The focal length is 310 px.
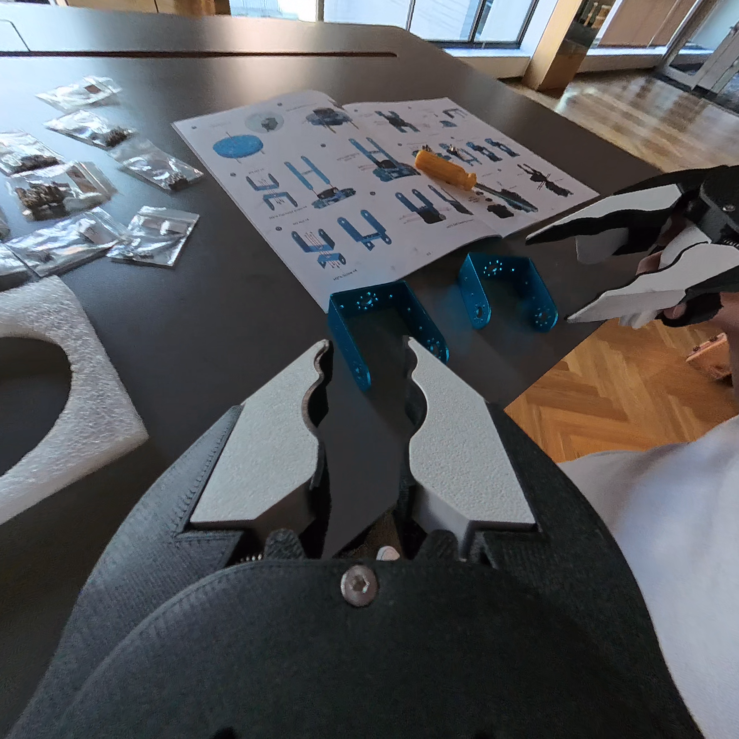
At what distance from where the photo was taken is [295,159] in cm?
30.3

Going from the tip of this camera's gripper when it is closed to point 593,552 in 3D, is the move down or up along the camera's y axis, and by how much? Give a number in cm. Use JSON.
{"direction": "down", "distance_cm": 4.9}

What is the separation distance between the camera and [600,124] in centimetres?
390.1

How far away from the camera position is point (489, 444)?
8.0cm

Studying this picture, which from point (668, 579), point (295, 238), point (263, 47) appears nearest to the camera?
point (668, 579)

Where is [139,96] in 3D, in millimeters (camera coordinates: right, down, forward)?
(-244, -291, 330)

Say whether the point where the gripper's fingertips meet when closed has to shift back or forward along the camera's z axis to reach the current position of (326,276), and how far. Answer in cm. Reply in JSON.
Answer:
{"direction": "forward", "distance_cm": 8.2}

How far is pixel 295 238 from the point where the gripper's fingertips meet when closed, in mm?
148

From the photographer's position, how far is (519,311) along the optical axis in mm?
253

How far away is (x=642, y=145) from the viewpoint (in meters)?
3.73

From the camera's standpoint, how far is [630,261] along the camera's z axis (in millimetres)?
325

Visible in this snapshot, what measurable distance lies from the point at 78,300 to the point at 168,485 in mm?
190

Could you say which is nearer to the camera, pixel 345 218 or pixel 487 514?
pixel 487 514

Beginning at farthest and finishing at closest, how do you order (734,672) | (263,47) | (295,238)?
(263,47), (295,238), (734,672)

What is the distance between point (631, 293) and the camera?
20.5 centimetres

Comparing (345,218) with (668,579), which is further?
(345,218)

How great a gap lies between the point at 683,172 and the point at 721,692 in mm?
310

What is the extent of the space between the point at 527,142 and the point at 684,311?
14.43 inches

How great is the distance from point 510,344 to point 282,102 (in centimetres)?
36.1

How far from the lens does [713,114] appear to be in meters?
4.89

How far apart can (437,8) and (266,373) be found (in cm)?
552.6

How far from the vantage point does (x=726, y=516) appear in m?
0.15

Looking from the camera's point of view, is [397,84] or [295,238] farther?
[397,84]

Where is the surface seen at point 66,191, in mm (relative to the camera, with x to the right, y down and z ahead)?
(-224, -132, 230)

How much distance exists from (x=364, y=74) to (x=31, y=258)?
0.53 metres

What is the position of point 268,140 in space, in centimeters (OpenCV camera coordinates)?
(-10.2, -23.1, 31.3)

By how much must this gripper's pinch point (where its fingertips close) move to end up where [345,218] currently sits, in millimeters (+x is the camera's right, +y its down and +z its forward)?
(-20, -117, 117)
